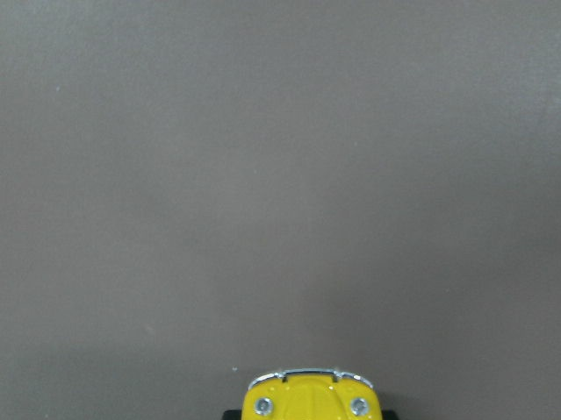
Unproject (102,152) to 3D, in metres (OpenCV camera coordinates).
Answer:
(-0.082, -0.027, 0.189)

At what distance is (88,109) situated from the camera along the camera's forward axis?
188mm

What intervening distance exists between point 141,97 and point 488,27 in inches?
6.39

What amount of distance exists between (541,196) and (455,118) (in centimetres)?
5.4

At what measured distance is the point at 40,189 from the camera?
0.621ft

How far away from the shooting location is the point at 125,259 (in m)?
0.19

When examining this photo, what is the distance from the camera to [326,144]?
0.19 metres

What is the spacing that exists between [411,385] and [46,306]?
17.5cm

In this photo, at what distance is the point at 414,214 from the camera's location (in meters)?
0.19

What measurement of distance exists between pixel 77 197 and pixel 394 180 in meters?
0.15

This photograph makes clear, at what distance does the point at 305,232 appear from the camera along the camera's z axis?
18.9cm

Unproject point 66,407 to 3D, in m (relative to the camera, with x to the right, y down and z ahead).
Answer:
(-0.101, 0.094, 0.192)

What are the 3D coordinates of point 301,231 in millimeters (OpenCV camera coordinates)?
(10, 10, 189)

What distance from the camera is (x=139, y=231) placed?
0.622 ft

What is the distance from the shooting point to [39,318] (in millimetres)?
191

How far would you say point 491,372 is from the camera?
0.19 metres

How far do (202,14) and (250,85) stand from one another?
39 mm

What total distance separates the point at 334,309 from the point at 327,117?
0.292ft
